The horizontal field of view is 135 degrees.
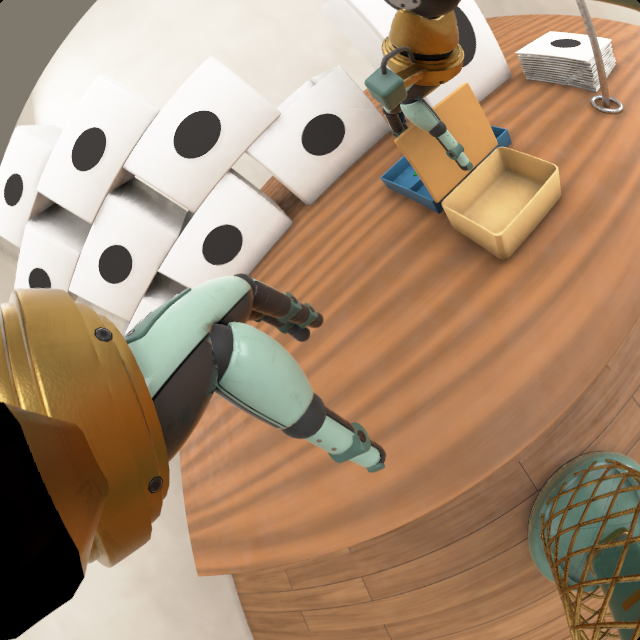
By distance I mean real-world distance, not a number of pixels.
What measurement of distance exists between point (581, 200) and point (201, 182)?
2.200ft

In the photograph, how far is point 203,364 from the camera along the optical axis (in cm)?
6.5

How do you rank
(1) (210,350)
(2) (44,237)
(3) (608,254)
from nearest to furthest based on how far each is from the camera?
(1) (210,350), (3) (608,254), (2) (44,237)

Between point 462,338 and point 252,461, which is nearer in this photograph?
point 462,338

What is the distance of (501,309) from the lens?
9.57 inches

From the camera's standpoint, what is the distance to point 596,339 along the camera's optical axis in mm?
159

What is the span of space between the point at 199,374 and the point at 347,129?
650mm

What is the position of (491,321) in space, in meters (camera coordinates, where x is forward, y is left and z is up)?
(0.247, -0.181, -0.002)

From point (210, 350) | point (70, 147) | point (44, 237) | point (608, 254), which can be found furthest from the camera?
point (44, 237)

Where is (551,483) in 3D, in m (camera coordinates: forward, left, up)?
(0.451, -0.635, -0.448)

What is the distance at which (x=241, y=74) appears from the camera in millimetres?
1217

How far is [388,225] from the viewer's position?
1.356 feet

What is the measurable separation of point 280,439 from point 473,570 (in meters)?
0.90

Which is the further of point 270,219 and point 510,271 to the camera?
point 270,219

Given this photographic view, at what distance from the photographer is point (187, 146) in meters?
0.43

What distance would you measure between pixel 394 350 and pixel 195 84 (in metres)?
0.61

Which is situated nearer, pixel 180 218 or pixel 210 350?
pixel 210 350

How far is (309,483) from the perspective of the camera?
31.0 centimetres

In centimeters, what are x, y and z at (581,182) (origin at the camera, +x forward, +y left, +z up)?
(20.0, -33.9, 17.8)

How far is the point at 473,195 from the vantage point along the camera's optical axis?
299 millimetres

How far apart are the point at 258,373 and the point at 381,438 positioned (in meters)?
0.25

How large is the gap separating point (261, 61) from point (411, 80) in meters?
1.95

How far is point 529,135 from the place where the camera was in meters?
0.27
